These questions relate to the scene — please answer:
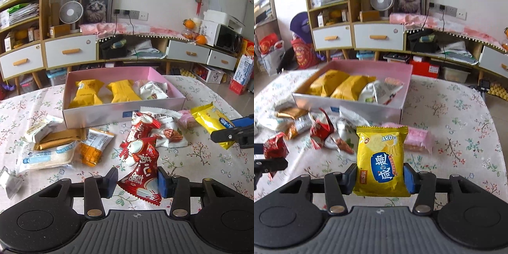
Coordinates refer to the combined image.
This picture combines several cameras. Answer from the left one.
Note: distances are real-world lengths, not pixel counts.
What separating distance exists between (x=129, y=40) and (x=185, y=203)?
1.171 m

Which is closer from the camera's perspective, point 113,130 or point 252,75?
point 113,130

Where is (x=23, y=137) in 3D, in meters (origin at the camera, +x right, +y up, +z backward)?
(-0.218, -0.019, -0.248)

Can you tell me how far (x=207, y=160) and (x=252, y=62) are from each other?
1561mm

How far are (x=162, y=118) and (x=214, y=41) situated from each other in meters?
1.355

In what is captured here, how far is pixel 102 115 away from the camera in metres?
0.266

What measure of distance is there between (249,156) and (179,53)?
108.9 cm

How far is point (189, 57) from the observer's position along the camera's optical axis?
1105mm

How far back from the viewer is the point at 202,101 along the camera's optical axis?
1.266 feet

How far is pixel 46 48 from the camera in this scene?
783mm

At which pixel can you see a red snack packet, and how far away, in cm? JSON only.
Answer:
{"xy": [141, 172], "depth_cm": 12.7}

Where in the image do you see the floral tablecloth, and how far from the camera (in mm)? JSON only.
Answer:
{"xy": [226, 170], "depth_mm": 209}

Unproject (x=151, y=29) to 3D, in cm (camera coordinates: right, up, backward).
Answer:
(17.7, 76.4, -94.4)

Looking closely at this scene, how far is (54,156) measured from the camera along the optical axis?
19.6cm

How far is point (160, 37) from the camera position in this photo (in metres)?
0.964

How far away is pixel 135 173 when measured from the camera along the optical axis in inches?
5.01

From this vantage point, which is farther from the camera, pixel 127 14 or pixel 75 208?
pixel 127 14

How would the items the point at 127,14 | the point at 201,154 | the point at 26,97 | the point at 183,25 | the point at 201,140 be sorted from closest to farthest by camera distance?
1. the point at 201,154
2. the point at 201,140
3. the point at 26,97
4. the point at 127,14
5. the point at 183,25

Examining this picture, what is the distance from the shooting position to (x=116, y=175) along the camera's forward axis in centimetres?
12.7
